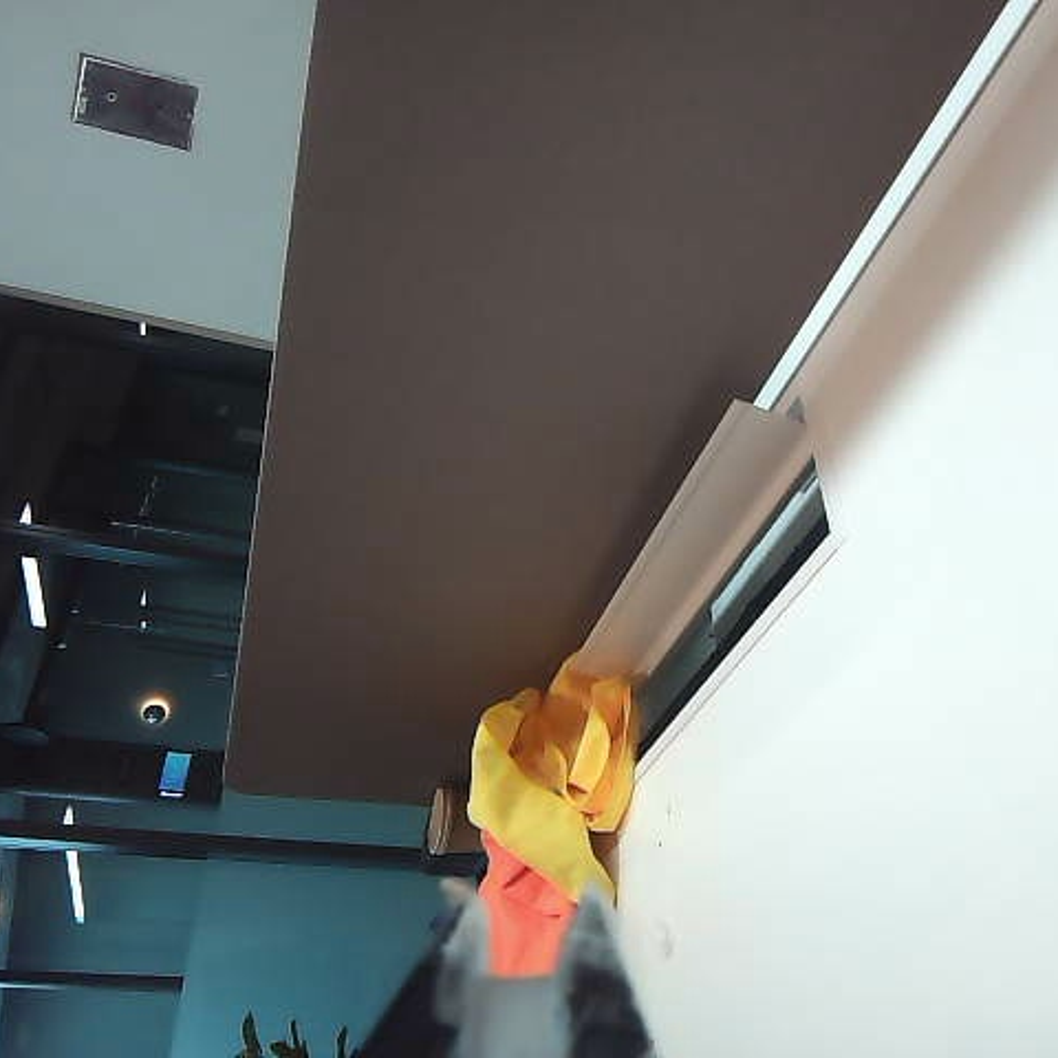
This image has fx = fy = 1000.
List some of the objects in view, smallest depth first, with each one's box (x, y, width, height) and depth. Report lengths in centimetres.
yellow cloth: [467, 657, 170, 245], 93.3 cm
metal wall outlet: [73, 55, 125, 95], 196.0 cm

